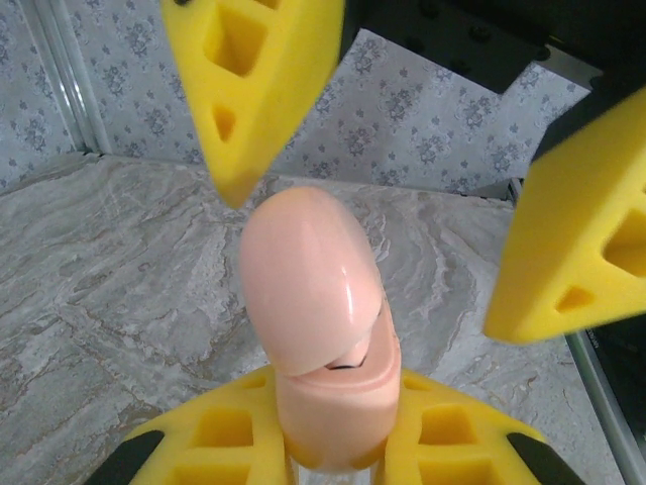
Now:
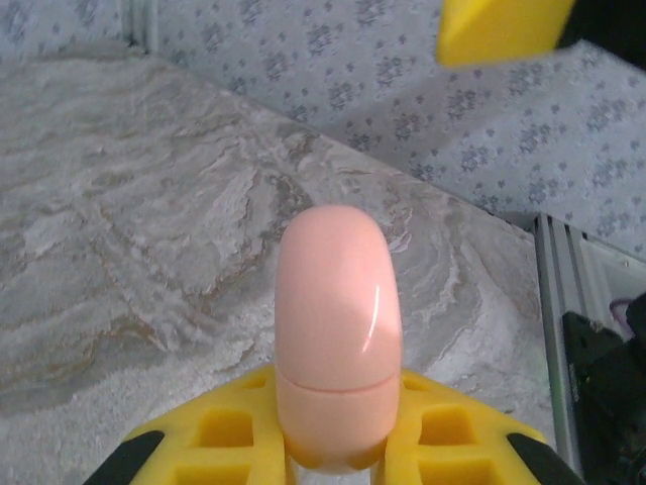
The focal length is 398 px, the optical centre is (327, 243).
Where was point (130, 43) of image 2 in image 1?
[85, 152]
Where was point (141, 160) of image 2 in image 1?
[116, 254]
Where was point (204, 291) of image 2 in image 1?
[201, 357]
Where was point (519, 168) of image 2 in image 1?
[474, 144]
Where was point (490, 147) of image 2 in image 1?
[440, 134]
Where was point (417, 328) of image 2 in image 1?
[418, 327]
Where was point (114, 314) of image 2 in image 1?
[120, 407]
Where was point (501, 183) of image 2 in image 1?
[463, 163]
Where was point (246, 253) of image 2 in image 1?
[234, 308]
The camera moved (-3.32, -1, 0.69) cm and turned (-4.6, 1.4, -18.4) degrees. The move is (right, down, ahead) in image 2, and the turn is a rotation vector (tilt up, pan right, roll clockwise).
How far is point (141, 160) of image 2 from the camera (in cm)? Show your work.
Match in image 1: (116, 254)
Lens distortion: small
With the camera's turn undone = (116, 254) rotated by (4.6, -1.4, 18.4) degrees = (114, 152)
Disparity in x = 114 − 141 = -27 px
Pixels from centre = 114 − 327 = -213 px
Depth = (focal length × move right − pixels from centre × move ahead) ÷ disparity = (398 × (-3.32) − (-213) × 0.69) ÷ (-27) = (-1321.36 − (-146.97)) ÷ (-27) = -1174.39 ÷ (-27) = 43.5 cm
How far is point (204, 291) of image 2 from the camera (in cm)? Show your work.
Match in image 1: (201, 357)
Lens distortion: small
With the camera's turn undone = (201, 357) rotated by (4.6, -1.4, 18.4) degrees = (168, 278)
Disparity in x = 168 − 204 = -36 px
Pixels from centre = 168 − 327 = -159 px
Depth = (focal length × move right − pixels from centre × move ahead) ÷ disparity = (398 × (-3.32) − (-159) × 0.69) ÷ (-36) = (-1321.36 − (-109.71)) ÷ (-36) = -1211.65 ÷ (-36) = 33.7 cm
